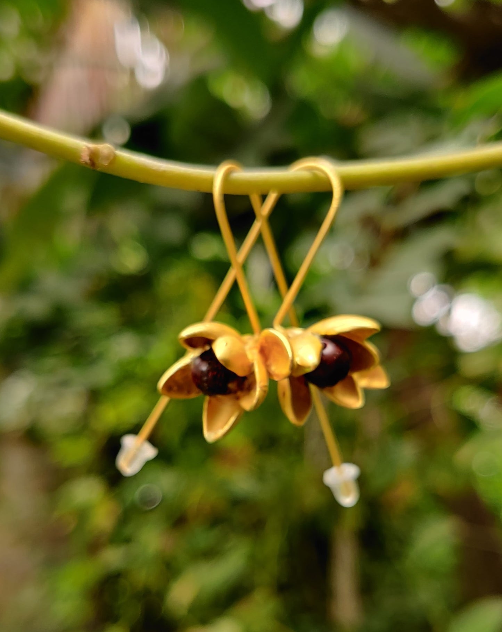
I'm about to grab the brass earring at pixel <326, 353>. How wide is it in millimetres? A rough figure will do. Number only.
15

